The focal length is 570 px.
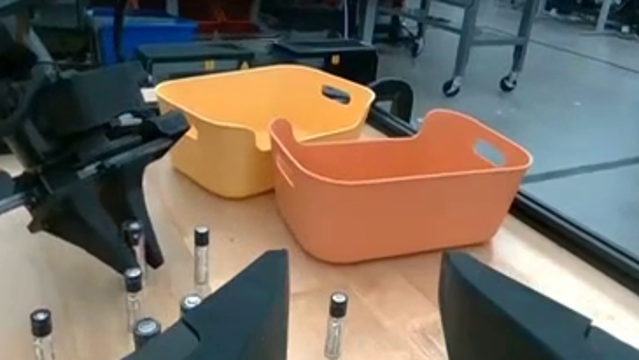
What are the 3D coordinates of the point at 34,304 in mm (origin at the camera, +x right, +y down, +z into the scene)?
(-186, 81, 369)

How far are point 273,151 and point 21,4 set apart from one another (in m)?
0.21

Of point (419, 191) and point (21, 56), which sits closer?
point (21, 56)

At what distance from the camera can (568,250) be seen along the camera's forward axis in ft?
1.62

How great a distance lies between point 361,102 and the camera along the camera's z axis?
1.974 feet

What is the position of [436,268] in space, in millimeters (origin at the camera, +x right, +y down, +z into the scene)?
(93, 70, 454)

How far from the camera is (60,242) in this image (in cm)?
43.5

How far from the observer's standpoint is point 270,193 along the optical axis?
0.54 metres

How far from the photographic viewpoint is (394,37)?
472.3 centimetres

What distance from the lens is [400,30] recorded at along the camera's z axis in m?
4.72

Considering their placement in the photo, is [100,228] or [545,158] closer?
[100,228]

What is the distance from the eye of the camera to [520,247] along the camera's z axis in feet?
1.62

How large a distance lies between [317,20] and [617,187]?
182.6 cm

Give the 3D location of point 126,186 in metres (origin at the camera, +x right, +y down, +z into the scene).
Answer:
(-0.132, 0.004, 0.389)

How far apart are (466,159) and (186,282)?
0.912ft

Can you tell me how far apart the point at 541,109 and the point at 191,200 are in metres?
3.67

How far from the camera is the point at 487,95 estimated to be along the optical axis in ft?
13.02

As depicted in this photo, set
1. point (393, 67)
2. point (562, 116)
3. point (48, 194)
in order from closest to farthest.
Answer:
point (48, 194) → point (562, 116) → point (393, 67)

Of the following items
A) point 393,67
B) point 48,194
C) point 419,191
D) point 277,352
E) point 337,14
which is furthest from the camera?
point 393,67

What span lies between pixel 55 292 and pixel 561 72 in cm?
491.4

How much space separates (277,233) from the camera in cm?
47.7

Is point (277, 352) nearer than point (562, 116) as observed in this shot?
Yes

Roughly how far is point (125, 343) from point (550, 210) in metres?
0.38
